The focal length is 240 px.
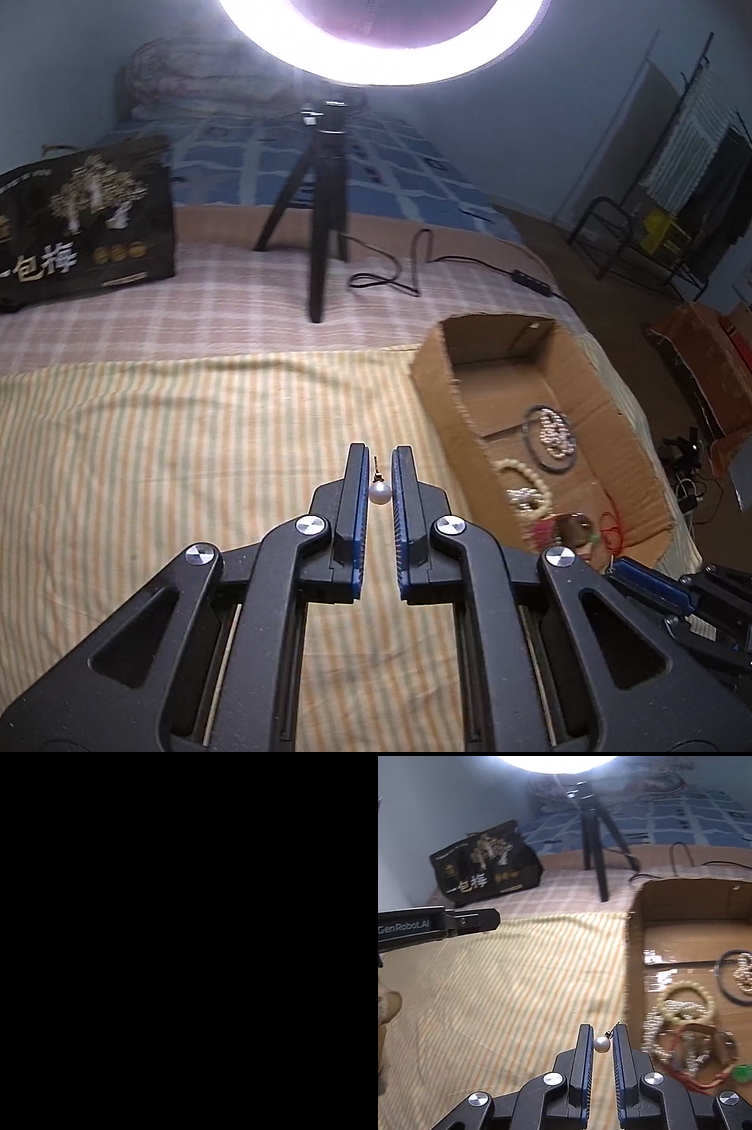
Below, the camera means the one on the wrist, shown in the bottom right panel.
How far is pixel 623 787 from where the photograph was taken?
0.919 m

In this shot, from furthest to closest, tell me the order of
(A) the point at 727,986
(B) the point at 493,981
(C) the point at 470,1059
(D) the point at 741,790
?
1. (D) the point at 741,790
2. (B) the point at 493,981
3. (C) the point at 470,1059
4. (A) the point at 727,986

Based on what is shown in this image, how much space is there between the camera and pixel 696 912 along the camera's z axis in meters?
0.288

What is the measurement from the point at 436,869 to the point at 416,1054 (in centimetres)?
39.8

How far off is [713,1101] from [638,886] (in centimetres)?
38.3

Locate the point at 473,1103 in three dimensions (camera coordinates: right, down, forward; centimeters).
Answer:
(-3.0, 4.7, 5.8)

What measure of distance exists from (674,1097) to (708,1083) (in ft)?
0.474

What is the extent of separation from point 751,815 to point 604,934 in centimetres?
90.6

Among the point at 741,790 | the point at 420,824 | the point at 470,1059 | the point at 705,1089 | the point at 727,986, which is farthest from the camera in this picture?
the point at 741,790

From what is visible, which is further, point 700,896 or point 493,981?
point 493,981

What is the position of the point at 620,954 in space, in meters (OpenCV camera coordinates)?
(0.068, 0.014, 0.295)

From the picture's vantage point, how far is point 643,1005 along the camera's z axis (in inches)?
8.75

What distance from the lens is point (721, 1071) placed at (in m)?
0.152

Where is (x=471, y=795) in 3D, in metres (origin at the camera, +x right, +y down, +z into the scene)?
(-0.378, -0.564, 0.763)

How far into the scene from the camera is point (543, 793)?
1.016m

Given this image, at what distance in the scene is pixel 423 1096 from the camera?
0.750 feet

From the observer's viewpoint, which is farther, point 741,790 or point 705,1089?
point 741,790

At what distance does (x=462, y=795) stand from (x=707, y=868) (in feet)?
2.744

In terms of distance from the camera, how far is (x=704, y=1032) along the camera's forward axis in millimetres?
172

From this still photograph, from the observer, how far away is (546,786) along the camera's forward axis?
0.989 metres

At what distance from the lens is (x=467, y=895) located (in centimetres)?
52.4

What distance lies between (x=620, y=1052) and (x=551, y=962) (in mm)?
236

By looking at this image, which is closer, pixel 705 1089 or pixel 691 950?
pixel 705 1089
